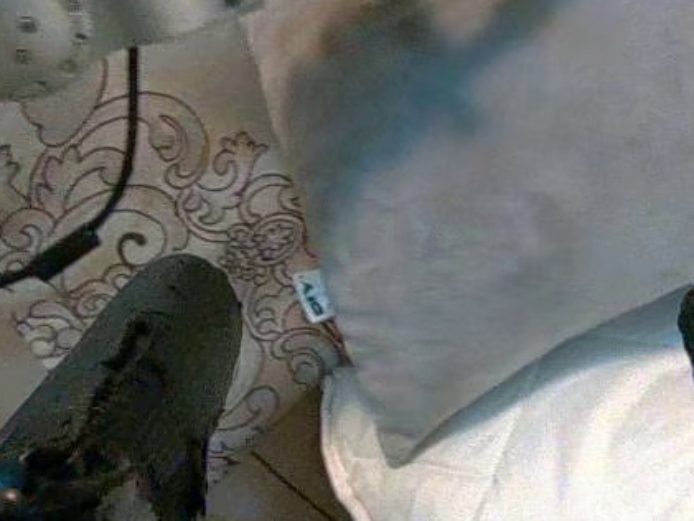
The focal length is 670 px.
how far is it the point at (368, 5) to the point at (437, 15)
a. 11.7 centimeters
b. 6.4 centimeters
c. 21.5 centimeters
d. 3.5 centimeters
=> d.
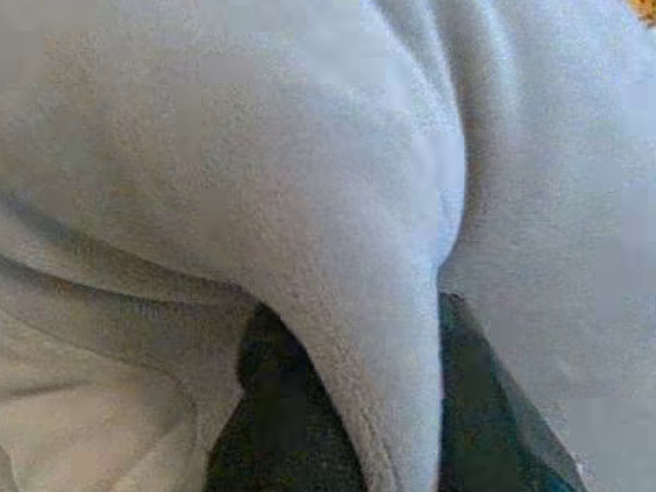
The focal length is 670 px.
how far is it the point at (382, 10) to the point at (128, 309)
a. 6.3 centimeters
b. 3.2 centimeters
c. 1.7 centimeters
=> a.
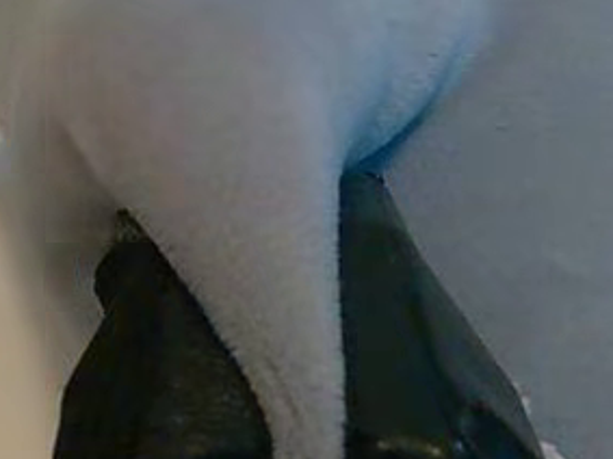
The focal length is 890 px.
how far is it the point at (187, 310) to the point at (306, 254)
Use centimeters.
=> 1.0 centimeters
